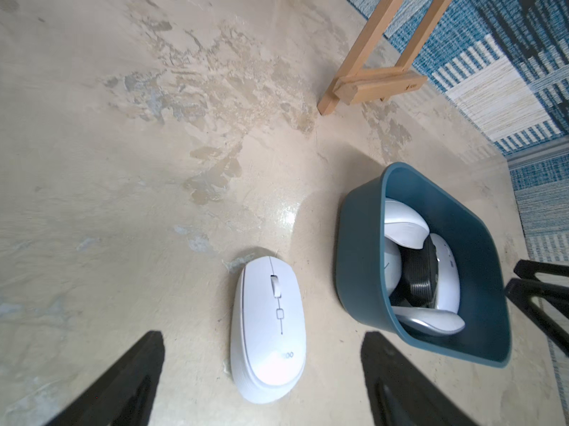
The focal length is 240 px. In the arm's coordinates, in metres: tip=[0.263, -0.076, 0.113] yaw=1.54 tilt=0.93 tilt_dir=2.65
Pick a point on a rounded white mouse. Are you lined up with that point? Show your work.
Rounded white mouse: at (392, 252)
Spot straight below the gripper: (196, 321)
Error right in the picture ≈ 0.203 m
Error up in the picture ≈ 0.058 m
Picture right, in the arm's axes = (cos(yaw), sin(yaw)) = (cos(1.54), sin(1.54)) = (0.031, 1.000)
Picture up, in the arm's axes = (-sin(yaw), cos(yaw)) = (-1.000, 0.031)
Move = error right × picture right + error up × picture up = 0.203 × (0.031, 1.000) + 0.058 × (-1.000, 0.031) = (-0.052, 0.205) m
Goal = tip + move = (0.263, -0.076) + (-0.052, 0.205) = (0.211, 0.129) m
Length of the move = √((-0.052)² + 0.205²) = 0.211 m
Lined up (within 0.02 m)? 0.211 ≥ 0.02, so no
